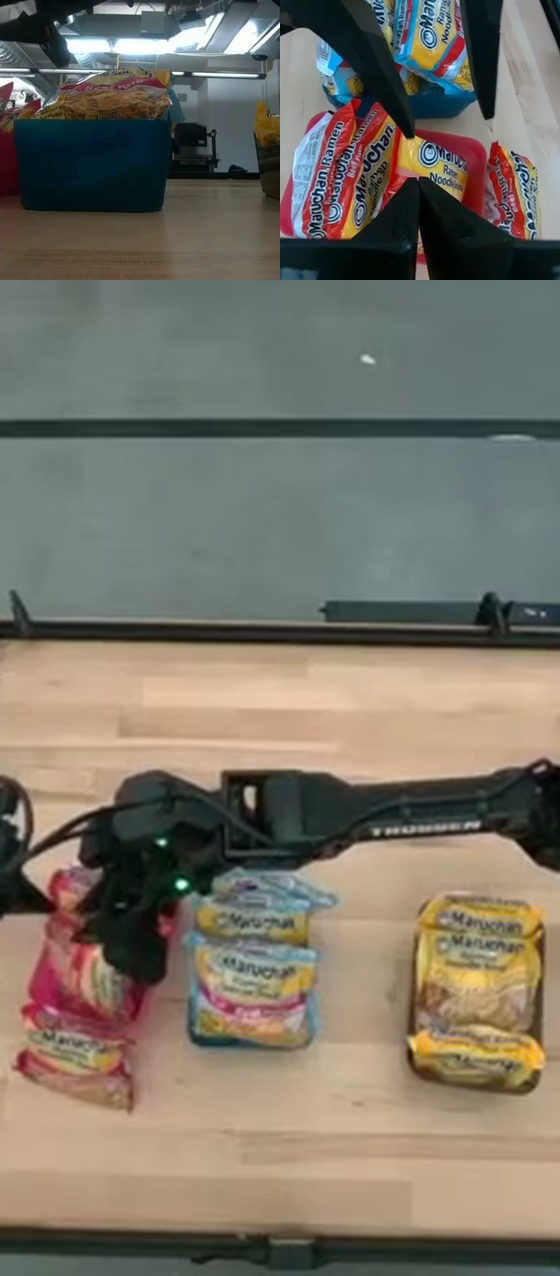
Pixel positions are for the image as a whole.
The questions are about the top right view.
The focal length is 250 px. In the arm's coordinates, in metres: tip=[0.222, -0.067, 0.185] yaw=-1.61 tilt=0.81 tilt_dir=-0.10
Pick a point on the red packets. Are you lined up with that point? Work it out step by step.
Red packets: at (345, 180)
Where the gripper would land, going straight down: (391, 236)
Gap right in the picture ≈ -0.042 m
Gap up in the picture ≈ 0.029 m
Picture right, in the arm's axes = (cos(yaw), sin(yaw)) = (cos(-1.61), sin(-1.61)) = (-0.039, -0.999)
Picture up, in the arm's axes = (-sin(yaw), cos(yaw)) = (0.999, -0.039)
Move = gap right × picture right + gap up × picture up = -0.042 × (-0.039, -0.999) + 0.029 × (0.999, -0.039) = (0.031, 0.041) m
New position = tip + move = (0.222, -0.067) + (0.031, 0.041) = (0.253, -0.026) m
Length of the move = √(0.031² + 0.041²) = 0.051 m
Lined up (within 0.02 m)? 0.051 ≥ 0.02, so no
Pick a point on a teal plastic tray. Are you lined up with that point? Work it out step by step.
Teal plastic tray: at (438, 106)
Where the gripper would land, going straight down: (391, 236)
Gap right in the picture ≈ 0.054 m
Gap up in the picture ≈ 0.144 m
Picture right, in the arm's axes = (cos(yaw), sin(yaw)) = (cos(-1.61), sin(-1.61)) = (-0.039, -0.999)
Picture up, in the arm's axes = (-sin(yaw), cos(yaw)) = (0.999, -0.039)
Move = gap right × picture right + gap up × picture up = 0.054 × (-0.039, -0.999) + 0.144 × (0.999, -0.039) = (0.142, -0.060) m
New position = tip + move = (0.222, -0.067) + (0.142, -0.060) = (0.364, -0.127) m
Length of the move = √(0.142² + (-0.060)²) = 0.154 m
Lined up (within 0.02 m)? 0.154 ≥ 0.02, so no
